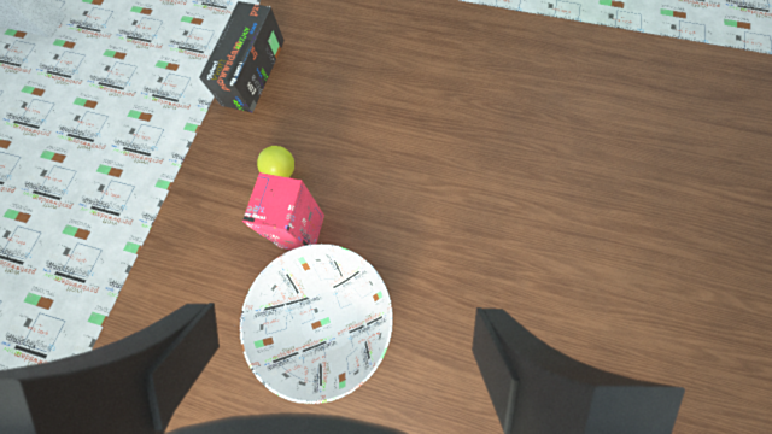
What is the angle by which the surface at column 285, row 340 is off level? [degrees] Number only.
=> 52
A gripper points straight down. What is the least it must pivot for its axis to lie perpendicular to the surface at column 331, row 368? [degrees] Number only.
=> 52
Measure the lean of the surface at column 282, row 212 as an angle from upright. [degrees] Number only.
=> 89
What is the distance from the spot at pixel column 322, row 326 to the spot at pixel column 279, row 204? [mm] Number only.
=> 148
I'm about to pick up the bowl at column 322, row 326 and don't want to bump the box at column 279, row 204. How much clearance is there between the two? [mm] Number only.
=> 7
